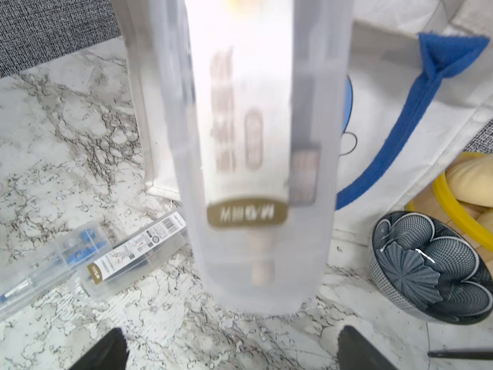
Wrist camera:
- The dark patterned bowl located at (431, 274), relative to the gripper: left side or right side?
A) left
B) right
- B)
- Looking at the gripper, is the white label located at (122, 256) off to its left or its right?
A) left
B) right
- A)
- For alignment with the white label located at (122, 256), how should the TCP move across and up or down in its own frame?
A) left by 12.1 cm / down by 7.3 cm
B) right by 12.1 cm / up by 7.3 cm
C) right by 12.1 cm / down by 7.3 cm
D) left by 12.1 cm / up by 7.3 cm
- A)
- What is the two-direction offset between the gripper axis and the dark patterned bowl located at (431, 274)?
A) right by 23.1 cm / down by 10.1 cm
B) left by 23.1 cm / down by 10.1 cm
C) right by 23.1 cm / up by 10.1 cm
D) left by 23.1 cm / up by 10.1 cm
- A)
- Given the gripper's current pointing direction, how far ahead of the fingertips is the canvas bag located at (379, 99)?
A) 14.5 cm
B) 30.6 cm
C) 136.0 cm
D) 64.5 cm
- A)
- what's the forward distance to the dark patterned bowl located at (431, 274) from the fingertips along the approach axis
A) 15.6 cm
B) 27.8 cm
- A)
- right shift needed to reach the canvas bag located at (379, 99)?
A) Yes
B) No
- A)
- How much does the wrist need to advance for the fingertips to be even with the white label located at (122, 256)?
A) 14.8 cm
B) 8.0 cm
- A)
